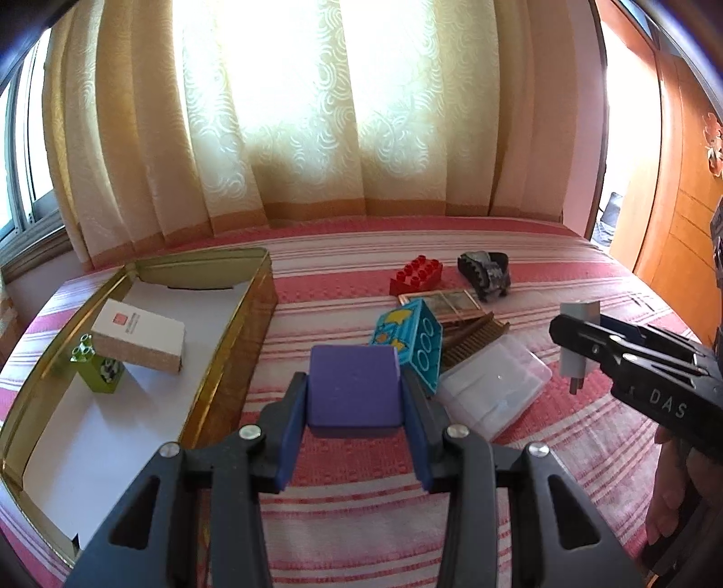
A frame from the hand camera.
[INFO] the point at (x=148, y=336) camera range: 0.161 m
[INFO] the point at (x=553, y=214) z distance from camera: 0.516 m
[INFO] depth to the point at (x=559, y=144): 0.390 m
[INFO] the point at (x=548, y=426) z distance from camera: 0.146 m
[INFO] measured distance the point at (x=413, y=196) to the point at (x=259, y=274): 0.335 m
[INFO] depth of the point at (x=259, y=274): 0.212 m
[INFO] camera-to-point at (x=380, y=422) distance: 0.099 m
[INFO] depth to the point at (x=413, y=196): 0.442 m
